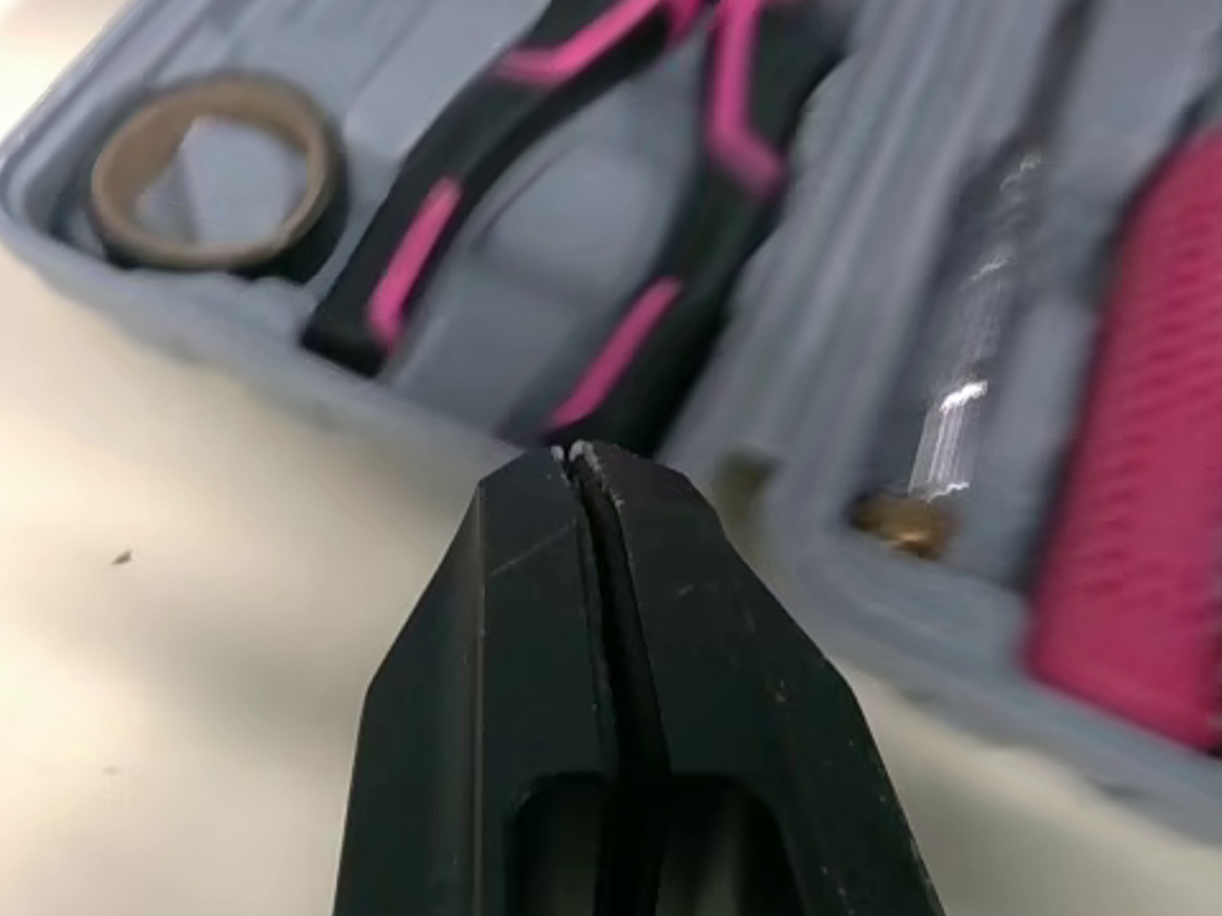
How much jaw opening does the dark tape roll at (261,103) require (centimetres)? No need to be exact. Just the number.
=> 4
From the camera, how far is the dark tape roll at (261,103) (centimetres)? No need to be exact. Just the number.
=> 17
